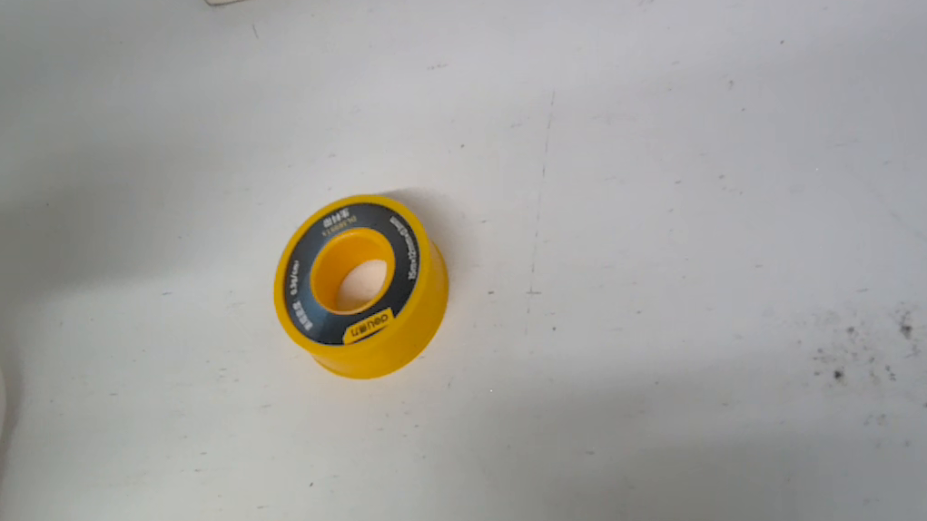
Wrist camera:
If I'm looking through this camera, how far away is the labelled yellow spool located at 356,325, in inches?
7.5 in
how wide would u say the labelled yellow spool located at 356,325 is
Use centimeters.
5.8 cm
